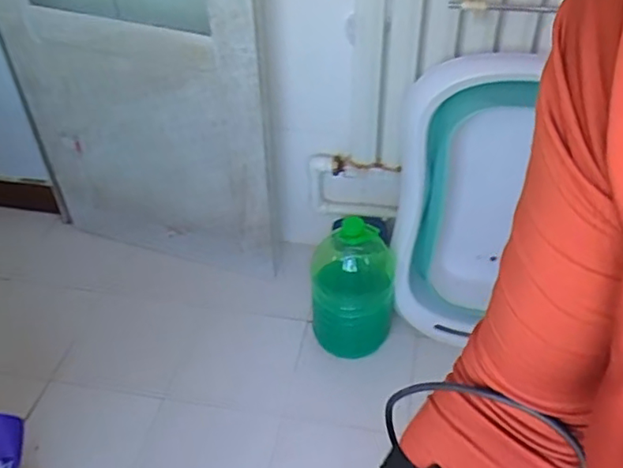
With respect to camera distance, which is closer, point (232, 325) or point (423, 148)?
point (423, 148)

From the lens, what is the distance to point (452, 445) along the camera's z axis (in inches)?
12.59

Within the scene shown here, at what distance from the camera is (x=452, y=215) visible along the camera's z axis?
1368 millimetres

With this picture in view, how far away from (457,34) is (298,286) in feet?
2.63

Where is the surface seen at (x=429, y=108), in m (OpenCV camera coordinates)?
(0.250, -0.266, 1.242)

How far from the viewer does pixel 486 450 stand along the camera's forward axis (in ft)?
1.04

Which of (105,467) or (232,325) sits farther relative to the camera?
(232,325)

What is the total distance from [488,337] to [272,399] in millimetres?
1155

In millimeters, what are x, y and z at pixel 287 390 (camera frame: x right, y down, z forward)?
(-58, 375, 1424)

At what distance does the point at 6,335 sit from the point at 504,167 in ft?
4.73

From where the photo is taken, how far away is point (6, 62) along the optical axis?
54.12 inches

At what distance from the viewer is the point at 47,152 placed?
1599mm

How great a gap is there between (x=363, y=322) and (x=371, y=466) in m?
0.33

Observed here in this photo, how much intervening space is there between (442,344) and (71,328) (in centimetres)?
104.0

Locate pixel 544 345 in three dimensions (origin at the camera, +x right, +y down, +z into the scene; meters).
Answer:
(0.108, 0.051, 0.267)

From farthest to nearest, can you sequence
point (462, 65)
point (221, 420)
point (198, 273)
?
point (198, 273)
point (221, 420)
point (462, 65)

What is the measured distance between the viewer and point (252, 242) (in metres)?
1.58

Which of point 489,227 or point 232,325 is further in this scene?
point 232,325

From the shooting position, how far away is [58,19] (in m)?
1.40

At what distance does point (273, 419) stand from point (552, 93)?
4.128ft

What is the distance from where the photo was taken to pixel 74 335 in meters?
1.73

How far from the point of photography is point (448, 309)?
1.44 meters

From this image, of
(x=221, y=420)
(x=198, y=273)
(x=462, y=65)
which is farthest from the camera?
(x=198, y=273)
